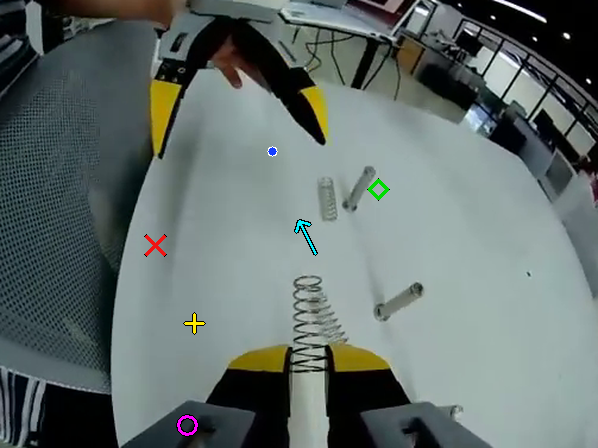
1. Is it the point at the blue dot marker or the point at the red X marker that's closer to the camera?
The point at the red X marker is closer.
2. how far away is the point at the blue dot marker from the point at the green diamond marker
I'd say 5.6 in.
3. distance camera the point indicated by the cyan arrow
Approximately 9.9 in.
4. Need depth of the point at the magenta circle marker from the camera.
I'd say 1.7 in.
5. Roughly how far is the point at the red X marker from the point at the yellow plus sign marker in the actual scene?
Just about 3.2 in.
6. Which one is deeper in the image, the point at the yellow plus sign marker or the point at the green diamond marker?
The point at the green diamond marker is the farther one.
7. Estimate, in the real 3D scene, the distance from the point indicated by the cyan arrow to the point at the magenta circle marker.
Close to 8.5 in.
